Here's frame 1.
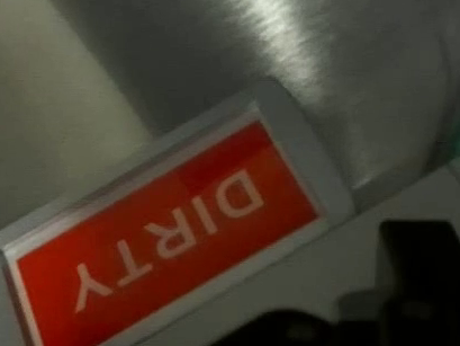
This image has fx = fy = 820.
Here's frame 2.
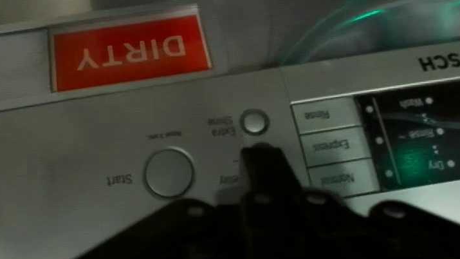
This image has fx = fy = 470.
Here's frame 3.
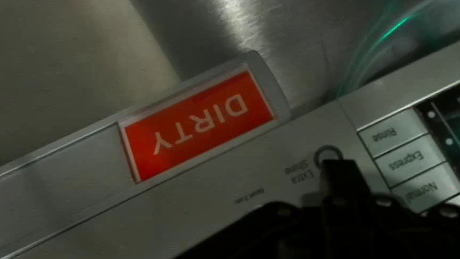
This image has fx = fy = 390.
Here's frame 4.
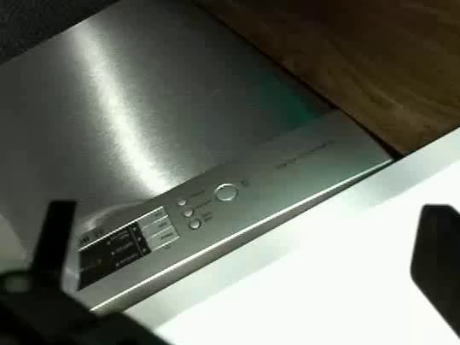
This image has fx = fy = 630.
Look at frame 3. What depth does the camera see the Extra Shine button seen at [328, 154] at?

It's roughly 17.7 cm from the lens.

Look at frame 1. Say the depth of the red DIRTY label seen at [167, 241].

20.8 cm, roughly.

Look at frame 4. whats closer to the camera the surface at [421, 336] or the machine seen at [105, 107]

It looks like the surface at [421, 336] is nearer.

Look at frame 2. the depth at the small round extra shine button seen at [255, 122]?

Around 21.3 cm.

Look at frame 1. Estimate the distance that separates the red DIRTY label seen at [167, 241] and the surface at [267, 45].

Around 6.6 cm.

